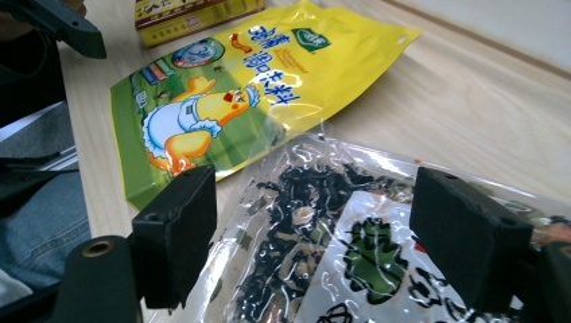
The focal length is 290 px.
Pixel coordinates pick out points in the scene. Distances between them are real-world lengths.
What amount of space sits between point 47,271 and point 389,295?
1.078 feet

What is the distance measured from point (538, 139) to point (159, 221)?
0.19 metres

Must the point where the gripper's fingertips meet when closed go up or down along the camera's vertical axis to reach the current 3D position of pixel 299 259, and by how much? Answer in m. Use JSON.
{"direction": "down", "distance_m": 0.037}

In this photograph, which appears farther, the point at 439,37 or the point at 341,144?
the point at 439,37

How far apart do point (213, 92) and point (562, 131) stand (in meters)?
0.20

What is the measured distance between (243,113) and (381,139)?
8.7 cm

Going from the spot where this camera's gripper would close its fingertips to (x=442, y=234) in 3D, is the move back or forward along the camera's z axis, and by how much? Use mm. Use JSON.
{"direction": "back", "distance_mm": 29}

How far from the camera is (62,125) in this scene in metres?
1.26

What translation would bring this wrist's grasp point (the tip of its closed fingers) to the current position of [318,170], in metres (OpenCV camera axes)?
(0.009, -0.002, 0.047)

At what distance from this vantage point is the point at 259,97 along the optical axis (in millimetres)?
187

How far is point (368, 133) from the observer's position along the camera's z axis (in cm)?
18.3

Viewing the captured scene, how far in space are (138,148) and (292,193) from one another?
0.11 meters

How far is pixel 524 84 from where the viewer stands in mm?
182

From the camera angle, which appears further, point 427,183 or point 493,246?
point 427,183

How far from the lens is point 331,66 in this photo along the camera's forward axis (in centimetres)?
20.1

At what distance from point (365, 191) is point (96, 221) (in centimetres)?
16.6

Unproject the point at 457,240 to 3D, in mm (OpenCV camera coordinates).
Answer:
(45, 21, 77)

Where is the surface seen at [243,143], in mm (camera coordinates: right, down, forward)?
(-25, -11, 175)

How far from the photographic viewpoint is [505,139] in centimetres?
16.4

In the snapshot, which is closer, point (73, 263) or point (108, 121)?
point (73, 263)

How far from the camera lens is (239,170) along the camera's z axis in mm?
176

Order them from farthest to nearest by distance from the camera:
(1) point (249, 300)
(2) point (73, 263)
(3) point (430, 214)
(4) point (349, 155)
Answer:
(4) point (349, 155)
(1) point (249, 300)
(3) point (430, 214)
(2) point (73, 263)

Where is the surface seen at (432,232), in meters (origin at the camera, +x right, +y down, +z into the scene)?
(0.044, 0.021, 0.088)

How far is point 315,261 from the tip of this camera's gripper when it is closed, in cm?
4.2

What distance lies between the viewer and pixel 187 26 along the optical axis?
0.906 feet

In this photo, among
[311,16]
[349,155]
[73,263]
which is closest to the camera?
[73,263]

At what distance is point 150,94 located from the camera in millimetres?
209
